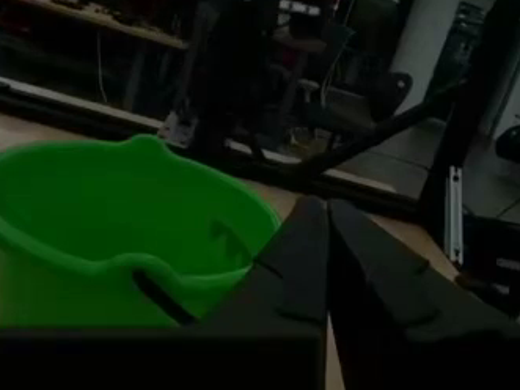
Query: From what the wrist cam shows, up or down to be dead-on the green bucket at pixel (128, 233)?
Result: Down
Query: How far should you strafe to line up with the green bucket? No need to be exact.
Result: Left by 12 cm
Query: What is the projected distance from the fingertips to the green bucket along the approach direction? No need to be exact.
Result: 21 cm
